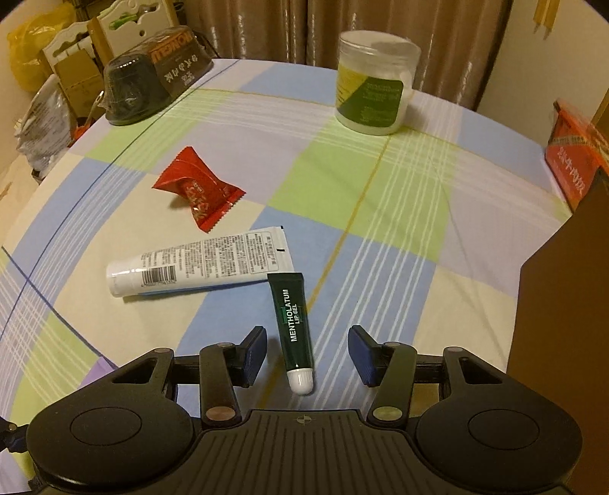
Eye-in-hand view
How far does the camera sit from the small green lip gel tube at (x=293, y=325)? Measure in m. I'd estimate 0.174 metres.
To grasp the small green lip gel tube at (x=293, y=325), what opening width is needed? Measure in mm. Just about 19 millimetres.
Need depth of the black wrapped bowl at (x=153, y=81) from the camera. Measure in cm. 28.2 centimetres from the camera.
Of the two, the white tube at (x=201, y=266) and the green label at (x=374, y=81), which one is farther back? Farther: the green label
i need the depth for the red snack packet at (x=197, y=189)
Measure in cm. I'd say 21.0 centimetres.
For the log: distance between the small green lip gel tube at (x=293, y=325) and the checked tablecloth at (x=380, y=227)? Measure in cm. Around 10.4 centimetres.
